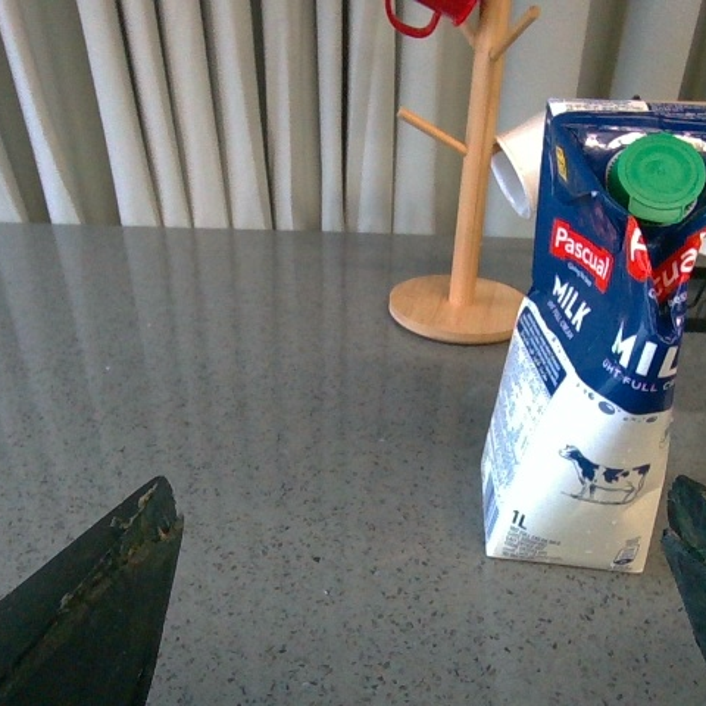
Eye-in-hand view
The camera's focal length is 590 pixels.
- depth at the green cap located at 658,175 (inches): 7.9
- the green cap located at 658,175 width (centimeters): 3.0
